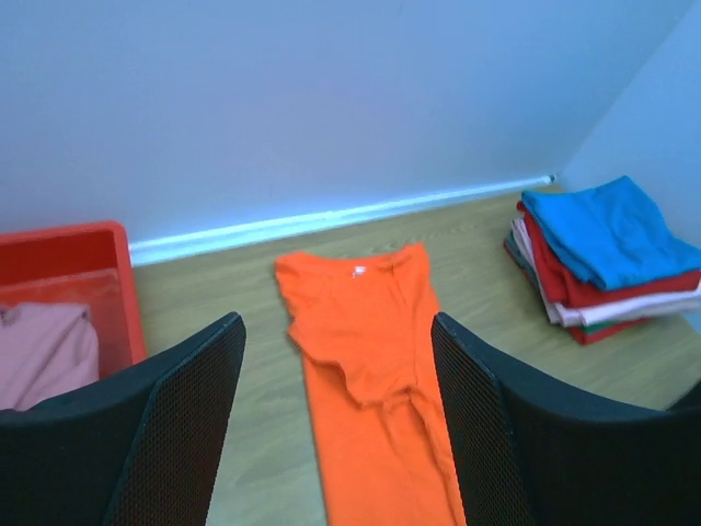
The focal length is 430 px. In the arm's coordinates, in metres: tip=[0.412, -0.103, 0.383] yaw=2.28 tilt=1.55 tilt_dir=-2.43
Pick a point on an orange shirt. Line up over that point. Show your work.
Orange shirt: at (364, 312)
Where the gripper would land: (262, 509)
Error right in the picture ~ 0.106 m
Error up in the picture ~ 0.244 m
Picture right, in the arm's axes = (cos(yaw), sin(yaw)) = (cos(2.28), sin(2.28)) = (-0.651, 0.759)
Picture up, in the arm's axes = (-sin(yaw), cos(yaw)) = (-0.759, -0.651)
Move = error right * picture right + error up * picture up = 0.106 * (-0.651, 0.759) + 0.244 * (-0.759, -0.651) = (-0.254, -0.078) m
New position = tip + move = (0.412, -0.103) + (-0.254, -0.078) = (0.158, -0.181) m
Distance to move = sqrt((-0.254)**2 + (-0.078)**2) = 0.266 m
Lined up already (within 0.02 m)? 0.266 >= 0.02, so no
